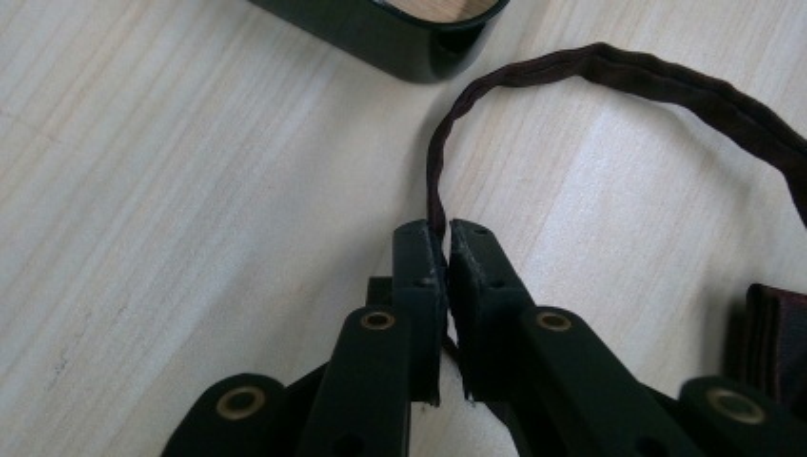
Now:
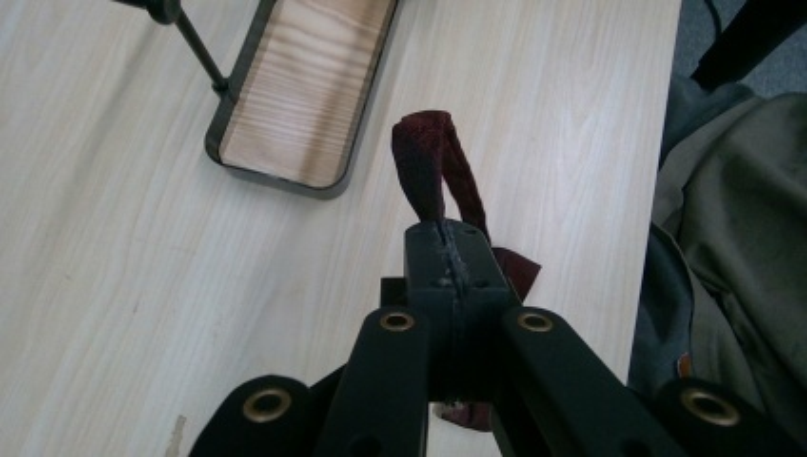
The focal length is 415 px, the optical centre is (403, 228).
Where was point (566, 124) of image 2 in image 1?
out of view
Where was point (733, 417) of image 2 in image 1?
on the gripper
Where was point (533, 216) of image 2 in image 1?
out of view
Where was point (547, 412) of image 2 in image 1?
on the gripper
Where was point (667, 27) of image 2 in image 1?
out of view
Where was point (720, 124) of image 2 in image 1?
out of view
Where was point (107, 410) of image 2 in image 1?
out of view
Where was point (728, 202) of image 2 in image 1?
out of view
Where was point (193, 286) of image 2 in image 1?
[31, 223]
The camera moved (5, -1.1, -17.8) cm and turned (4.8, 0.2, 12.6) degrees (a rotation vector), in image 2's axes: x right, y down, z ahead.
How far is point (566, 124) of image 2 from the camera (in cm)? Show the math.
Same point in image 1: out of view, so can't triangulate
Depth ≈ 32.4 cm
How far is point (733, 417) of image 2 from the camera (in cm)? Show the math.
Same point in image 1: it moves with the camera, so can't triangulate
Depth ≈ 5.4 cm
